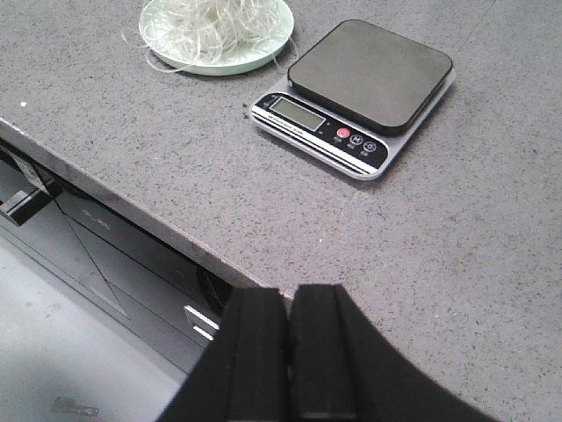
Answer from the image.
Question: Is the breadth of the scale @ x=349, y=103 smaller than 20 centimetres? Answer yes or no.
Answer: yes

